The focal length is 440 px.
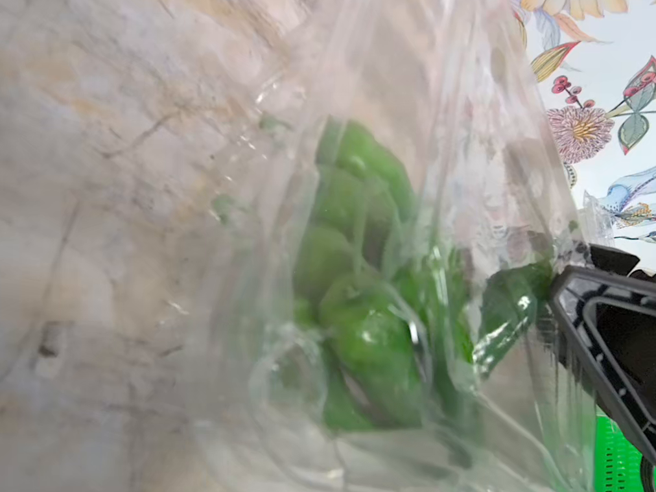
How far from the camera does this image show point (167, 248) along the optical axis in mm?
114

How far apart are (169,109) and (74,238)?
0.132ft

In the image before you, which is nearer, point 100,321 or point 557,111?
point 100,321

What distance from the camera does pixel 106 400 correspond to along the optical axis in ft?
0.319

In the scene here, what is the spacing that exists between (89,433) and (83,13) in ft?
0.281

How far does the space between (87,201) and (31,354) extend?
0.103ft

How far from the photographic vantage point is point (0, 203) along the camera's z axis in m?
0.091

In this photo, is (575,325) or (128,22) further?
(575,325)

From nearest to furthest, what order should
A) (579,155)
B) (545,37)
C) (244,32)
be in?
(244,32) → (545,37) → (579,155)

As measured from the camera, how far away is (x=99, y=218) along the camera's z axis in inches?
4.08

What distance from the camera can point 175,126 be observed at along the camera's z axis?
12.2cm

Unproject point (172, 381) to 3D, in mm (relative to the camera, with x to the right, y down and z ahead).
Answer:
(-37, 31, 109)

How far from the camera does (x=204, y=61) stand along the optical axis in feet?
0.436

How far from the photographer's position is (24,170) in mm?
95

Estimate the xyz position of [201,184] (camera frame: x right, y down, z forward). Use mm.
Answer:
(-33, -15, 125)

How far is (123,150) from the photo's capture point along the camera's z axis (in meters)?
0.111

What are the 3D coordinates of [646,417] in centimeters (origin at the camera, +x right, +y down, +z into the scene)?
(12.0, 6.0, 14.5)

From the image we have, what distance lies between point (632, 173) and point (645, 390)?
0.436m

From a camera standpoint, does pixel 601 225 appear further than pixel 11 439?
Yes

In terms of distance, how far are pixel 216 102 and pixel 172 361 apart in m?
0.068

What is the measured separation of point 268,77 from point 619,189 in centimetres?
53.2

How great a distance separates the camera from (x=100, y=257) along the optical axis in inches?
4.03

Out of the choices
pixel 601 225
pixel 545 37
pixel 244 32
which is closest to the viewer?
pixel 244 32
